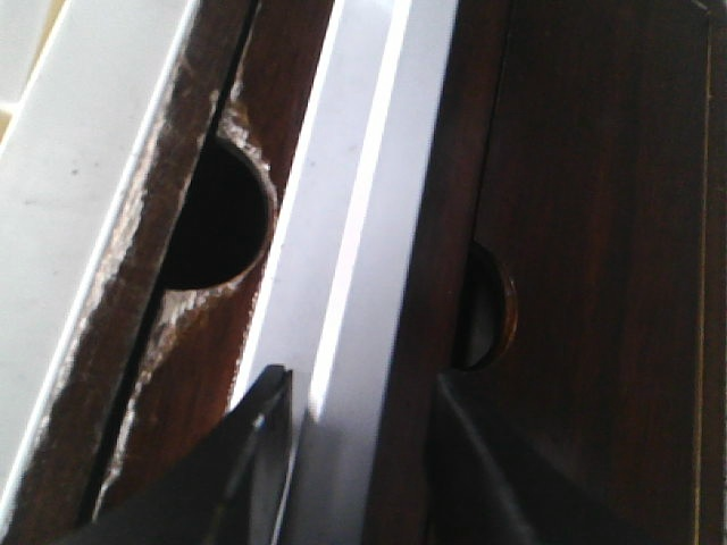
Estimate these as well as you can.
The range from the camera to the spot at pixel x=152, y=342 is 13 cm.
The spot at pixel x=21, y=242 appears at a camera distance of 13 cm.
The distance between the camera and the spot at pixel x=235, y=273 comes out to 14 cm.
